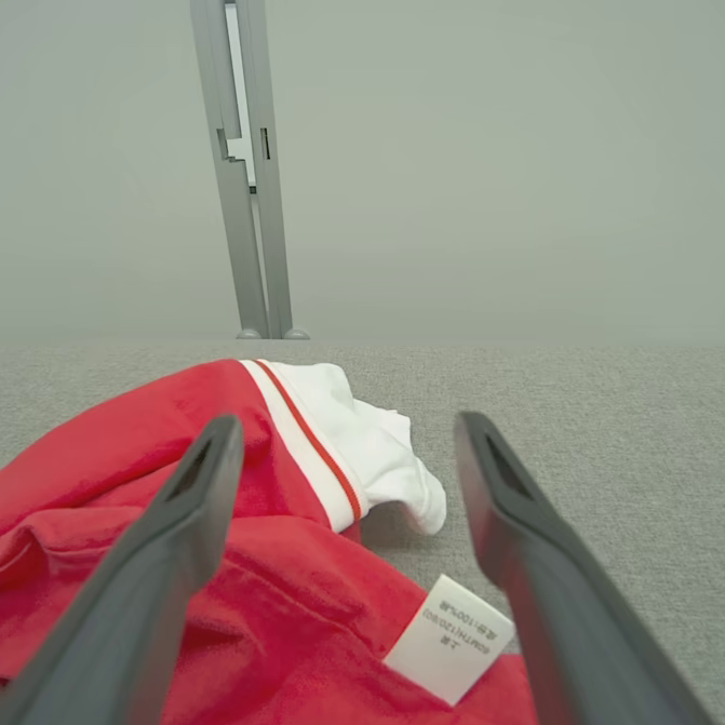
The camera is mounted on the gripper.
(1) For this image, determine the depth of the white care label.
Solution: 0.157 m.
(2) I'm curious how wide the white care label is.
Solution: 0.026 m.
